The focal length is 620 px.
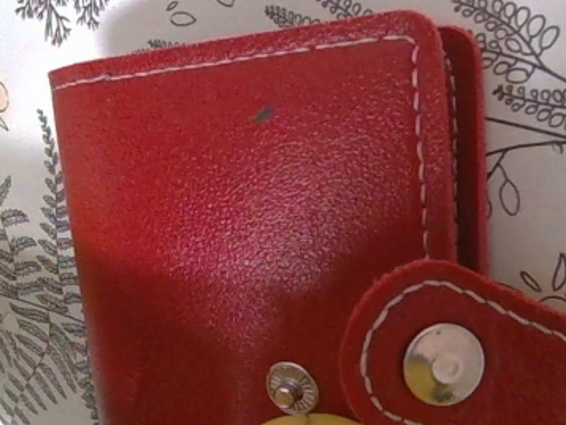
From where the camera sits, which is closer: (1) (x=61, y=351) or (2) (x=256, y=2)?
(2) (x=256, y=2)

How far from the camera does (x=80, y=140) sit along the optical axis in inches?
4.12

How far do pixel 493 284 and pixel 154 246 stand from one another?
0.174 feet

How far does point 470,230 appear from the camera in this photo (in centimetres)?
8.4

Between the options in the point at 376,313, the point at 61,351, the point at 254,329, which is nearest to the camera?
the point at 376,313

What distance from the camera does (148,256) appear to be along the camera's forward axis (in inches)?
3.92

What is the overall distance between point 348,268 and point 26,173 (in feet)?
0.319

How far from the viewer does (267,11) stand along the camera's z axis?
10.3cm

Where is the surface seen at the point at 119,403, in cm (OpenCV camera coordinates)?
(-2.9, 3.4, 11.1)

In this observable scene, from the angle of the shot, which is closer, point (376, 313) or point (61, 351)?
point (376, 313)

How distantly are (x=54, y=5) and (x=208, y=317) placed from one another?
0.080m

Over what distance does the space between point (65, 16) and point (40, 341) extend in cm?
7.9

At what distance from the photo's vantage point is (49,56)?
0.136m

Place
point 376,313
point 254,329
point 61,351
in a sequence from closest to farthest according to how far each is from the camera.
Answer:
point 376,313, point 254,329, point 61,351

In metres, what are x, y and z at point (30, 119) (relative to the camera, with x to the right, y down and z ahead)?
(-0.058, -0.021, 0.144)

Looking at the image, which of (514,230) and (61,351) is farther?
(61,351)

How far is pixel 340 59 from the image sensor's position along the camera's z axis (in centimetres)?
7.8

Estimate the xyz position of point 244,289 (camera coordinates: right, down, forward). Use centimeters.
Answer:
(-0.6, 1.1, 9.1)

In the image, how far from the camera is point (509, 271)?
8.7 centimetres

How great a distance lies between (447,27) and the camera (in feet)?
0.269

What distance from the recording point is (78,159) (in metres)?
0.106

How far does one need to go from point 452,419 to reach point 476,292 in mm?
15
